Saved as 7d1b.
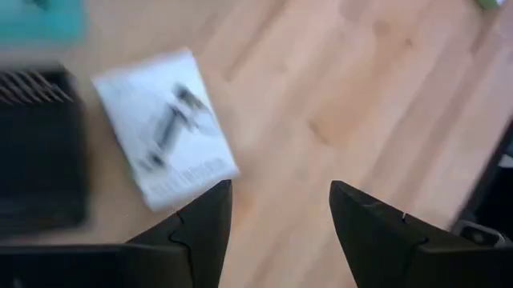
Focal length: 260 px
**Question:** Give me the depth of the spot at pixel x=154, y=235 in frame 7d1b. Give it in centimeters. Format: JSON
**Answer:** {"estimate_cm": 6.1}

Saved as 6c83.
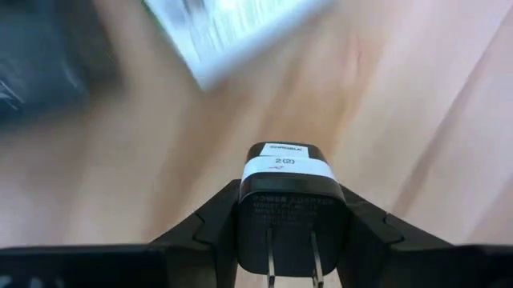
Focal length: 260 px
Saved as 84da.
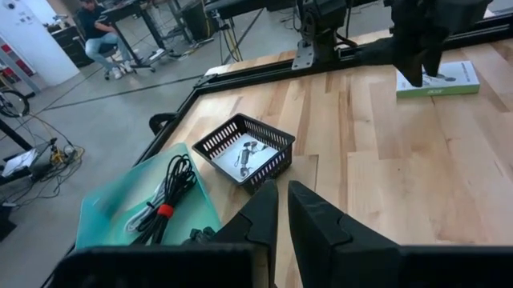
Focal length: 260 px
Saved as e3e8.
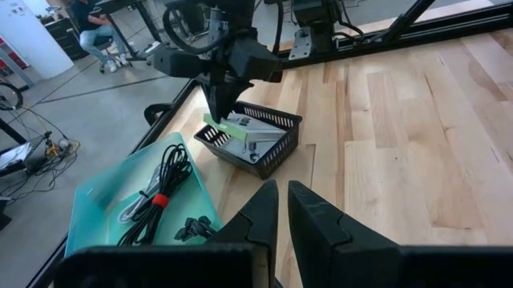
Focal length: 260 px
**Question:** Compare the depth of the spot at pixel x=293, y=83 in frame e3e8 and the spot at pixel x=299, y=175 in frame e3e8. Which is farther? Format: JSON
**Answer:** {"estimate": "spot at pixel x=293, y=83 in frame e3e8"}

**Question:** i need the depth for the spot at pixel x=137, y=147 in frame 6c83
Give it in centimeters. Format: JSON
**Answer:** {"estimate_cm": 15.4}

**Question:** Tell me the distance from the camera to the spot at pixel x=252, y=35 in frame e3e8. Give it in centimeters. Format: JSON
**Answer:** {"estimate_cm": 37.1}

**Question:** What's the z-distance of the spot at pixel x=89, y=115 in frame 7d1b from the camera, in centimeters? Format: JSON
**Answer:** {"estimate_cm": 23.0}

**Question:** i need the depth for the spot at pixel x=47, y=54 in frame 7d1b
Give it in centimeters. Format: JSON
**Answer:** {"estimate_cm": 22.4}

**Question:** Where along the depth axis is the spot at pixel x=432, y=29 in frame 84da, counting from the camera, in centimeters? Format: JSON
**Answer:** {"estimate_cm": 36.7}

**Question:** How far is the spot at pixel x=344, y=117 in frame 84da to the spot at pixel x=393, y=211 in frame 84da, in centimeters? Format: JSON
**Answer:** {"estimate_cm": 27.4}

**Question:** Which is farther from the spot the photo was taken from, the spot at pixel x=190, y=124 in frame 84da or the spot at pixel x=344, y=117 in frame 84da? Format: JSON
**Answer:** {"estimate": "spot at pixel x=190, y=124 in frame 84da"}

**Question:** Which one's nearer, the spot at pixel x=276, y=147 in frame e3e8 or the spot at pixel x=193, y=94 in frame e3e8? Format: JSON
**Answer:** {"estimate": "spot at pixel x=276, y=147 in frame e3e8"}

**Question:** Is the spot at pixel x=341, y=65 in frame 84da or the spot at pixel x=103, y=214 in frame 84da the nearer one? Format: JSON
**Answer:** {"estimate": "spot at pixel x=103, y=214 in frame 84da"}

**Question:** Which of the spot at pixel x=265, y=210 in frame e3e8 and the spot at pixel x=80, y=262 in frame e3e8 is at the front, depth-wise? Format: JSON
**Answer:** {"estimate": "spot at pixel x=80, y=262 in frame e3e8"}

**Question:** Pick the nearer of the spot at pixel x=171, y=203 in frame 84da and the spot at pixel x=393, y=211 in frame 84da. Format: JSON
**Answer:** {"estimate": "spot at pixel x=393, y=211 in frame 84da"}

